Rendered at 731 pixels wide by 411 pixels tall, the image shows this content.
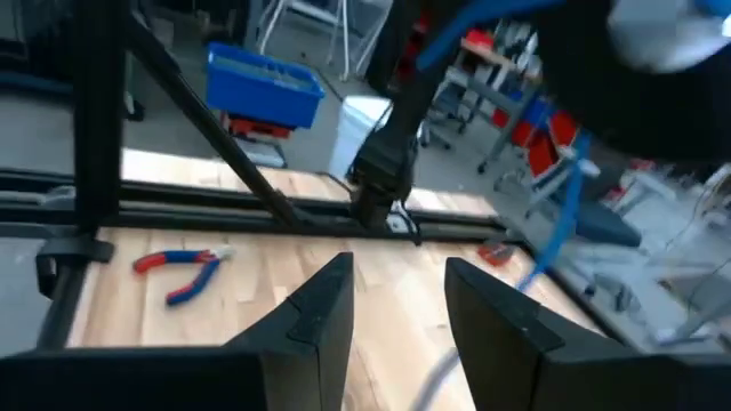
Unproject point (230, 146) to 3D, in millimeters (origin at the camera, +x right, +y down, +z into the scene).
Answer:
(-156, -69, 419)

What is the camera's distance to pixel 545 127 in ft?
10.087

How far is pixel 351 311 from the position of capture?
0.093m

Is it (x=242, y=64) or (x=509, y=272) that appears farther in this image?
(x=242, y=64)

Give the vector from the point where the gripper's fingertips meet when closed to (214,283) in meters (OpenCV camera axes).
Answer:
(-0.181, 0.067, 0.300)

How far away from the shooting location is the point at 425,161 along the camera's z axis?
318.9 cm

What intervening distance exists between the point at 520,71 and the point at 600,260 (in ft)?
5.525

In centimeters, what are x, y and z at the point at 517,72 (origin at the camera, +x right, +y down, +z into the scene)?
(131.0, -117.1, 319.4)

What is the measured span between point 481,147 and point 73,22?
418.1cm

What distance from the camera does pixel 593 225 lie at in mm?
1859

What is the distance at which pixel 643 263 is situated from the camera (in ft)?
10.256

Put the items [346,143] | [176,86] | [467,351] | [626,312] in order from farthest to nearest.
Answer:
[626,312] → [346,143] → [176,86] → [467,351]

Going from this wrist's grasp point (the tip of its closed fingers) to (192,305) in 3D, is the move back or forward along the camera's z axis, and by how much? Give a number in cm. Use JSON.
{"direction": "forward", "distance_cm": 26.7}

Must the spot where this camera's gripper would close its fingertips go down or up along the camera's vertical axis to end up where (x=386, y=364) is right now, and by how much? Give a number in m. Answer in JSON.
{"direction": "down", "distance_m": 0.154}

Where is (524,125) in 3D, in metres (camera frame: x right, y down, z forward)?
(1.407, -0.734, 3.285)

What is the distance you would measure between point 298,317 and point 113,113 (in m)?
0.382

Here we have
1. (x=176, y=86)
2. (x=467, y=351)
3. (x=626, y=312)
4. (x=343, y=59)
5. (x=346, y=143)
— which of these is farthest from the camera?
(x=343, y=59)

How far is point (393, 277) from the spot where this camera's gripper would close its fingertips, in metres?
0.432

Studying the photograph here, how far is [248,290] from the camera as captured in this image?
419mm

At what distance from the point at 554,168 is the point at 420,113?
1862mm

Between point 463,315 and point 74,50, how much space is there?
0.390m

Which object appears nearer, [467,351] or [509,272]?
[467,351]

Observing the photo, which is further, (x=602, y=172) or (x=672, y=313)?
(x=672, y=313)

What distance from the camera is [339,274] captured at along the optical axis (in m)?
0.088

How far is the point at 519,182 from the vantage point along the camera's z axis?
3258mm

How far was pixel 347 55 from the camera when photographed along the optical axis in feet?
15.250

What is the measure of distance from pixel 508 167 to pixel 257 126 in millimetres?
2587
